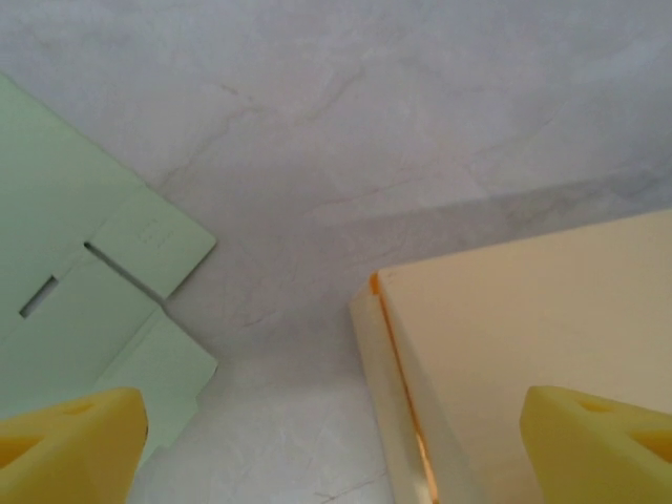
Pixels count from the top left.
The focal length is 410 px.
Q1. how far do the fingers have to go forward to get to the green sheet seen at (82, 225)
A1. Only counting the approach direction, the green sheet is forward of the fingertip plane by 10.3 cm.

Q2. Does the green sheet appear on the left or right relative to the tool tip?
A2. Measured against the claw, the green sheet lies left.

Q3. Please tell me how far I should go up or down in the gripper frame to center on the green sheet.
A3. From the hand camera's perspective, the green sheet is offset from the gripper centerline by 0.3 cm up.

